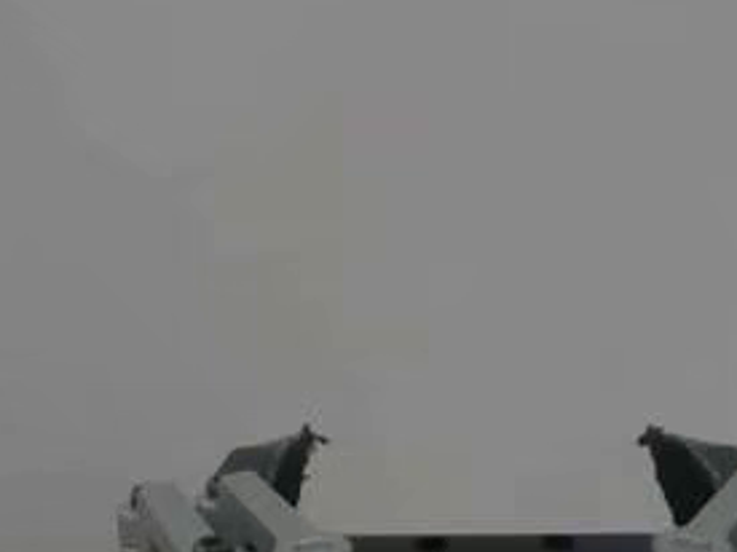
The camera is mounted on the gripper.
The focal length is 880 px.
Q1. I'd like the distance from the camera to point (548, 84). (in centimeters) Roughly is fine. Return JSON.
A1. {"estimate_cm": 58}

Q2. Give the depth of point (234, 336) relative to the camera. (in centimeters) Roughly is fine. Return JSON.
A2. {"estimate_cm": 62}

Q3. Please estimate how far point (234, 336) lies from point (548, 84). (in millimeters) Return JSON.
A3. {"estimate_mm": 274}

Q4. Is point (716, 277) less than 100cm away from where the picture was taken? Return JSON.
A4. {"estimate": true}

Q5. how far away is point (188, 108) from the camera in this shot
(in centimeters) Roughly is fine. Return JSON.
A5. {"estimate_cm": 60}

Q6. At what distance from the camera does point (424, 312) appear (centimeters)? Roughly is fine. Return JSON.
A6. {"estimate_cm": 61}

